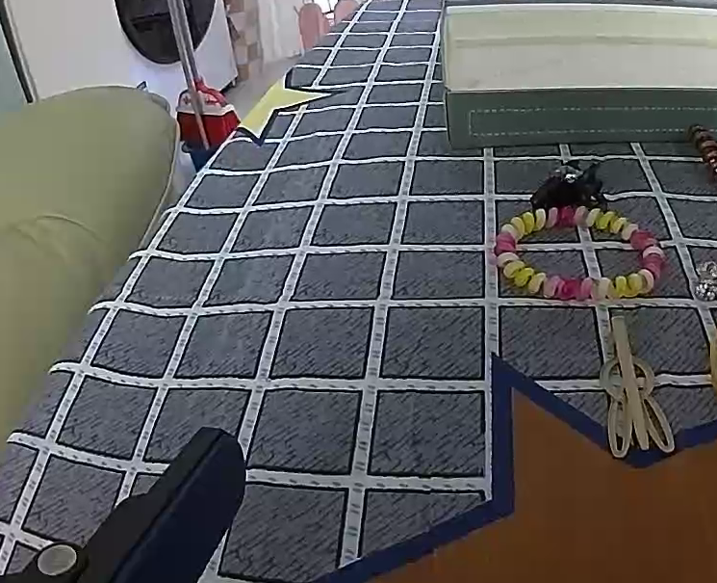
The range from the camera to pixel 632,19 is 43.2 centimetres.
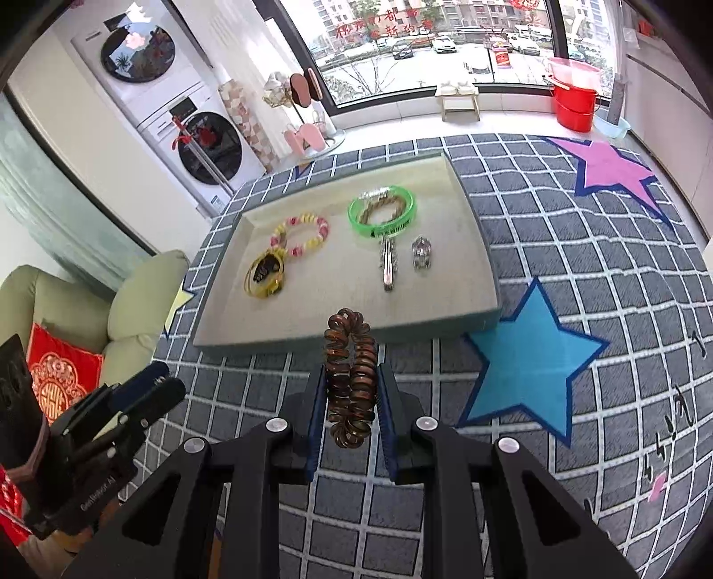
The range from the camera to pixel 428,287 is 22.6 centimetres.
